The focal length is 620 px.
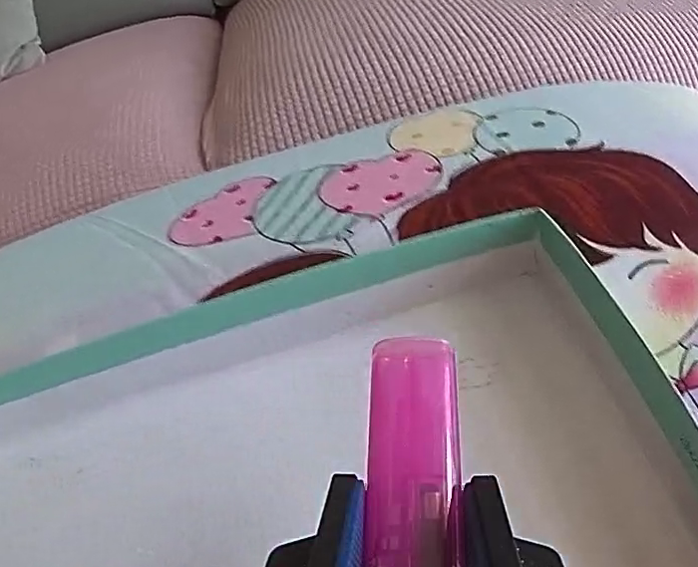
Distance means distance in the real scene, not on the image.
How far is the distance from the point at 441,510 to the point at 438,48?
0.407m

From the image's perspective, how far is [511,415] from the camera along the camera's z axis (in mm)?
191

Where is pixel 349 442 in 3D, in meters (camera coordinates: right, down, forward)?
(0.000, 0.052, 0.197)

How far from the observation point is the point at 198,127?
517 millimetres

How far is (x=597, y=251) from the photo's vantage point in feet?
0.768

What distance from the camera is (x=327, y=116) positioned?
432mm

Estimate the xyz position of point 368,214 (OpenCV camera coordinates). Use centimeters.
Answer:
(0.9, -3.2, 28.7)

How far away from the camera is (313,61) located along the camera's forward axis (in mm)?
476

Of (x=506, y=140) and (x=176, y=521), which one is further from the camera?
(x=506, y=140)

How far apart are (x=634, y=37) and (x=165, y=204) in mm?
377

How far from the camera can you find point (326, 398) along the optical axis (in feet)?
0.697

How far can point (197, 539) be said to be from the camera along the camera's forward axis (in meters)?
0.182

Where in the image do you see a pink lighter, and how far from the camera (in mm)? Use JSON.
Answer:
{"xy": [414, 476], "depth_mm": 118}

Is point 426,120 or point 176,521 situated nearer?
point 176,521

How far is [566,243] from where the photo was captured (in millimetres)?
203

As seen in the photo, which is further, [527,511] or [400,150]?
[400,150]

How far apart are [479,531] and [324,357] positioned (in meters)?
0.138

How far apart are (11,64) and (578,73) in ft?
2.278
